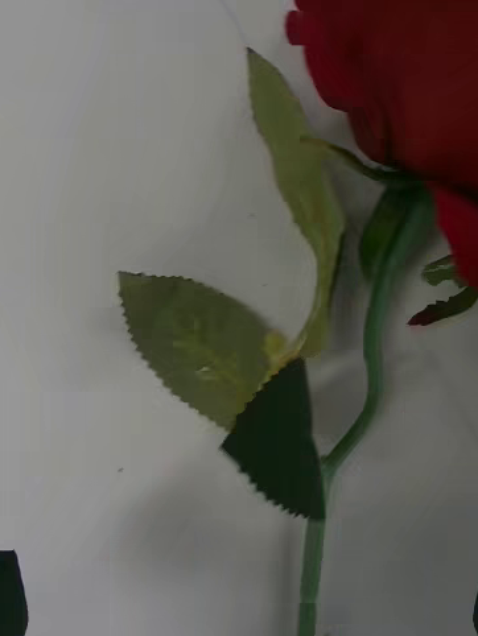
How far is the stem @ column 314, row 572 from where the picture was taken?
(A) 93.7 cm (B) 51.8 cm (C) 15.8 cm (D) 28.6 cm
(C)
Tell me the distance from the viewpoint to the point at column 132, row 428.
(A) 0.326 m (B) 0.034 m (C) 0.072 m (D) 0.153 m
(D)
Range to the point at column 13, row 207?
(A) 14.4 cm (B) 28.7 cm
(A)
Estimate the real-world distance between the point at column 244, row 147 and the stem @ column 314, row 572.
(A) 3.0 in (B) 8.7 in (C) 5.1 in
(C)
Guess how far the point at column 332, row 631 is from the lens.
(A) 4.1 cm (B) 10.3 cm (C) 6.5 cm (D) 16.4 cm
(D)
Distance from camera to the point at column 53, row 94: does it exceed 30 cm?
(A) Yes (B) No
(B)
